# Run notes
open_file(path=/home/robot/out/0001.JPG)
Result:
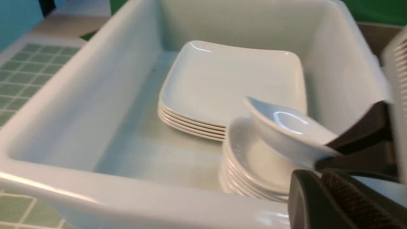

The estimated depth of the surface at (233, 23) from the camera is 617 millimetres.
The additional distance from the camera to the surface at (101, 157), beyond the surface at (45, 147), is 121 millimetres.
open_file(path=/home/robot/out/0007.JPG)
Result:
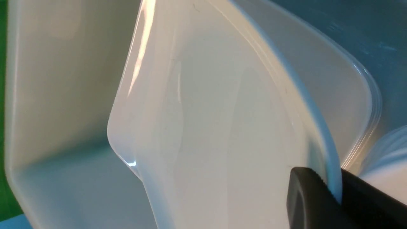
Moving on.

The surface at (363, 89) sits 228 millimetres from the camera.
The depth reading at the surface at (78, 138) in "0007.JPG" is 409 millimetres.
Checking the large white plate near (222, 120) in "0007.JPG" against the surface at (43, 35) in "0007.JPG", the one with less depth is the large white plate near (222, 120) in "0007.JPG".
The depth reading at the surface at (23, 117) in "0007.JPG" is 332 millimetres.
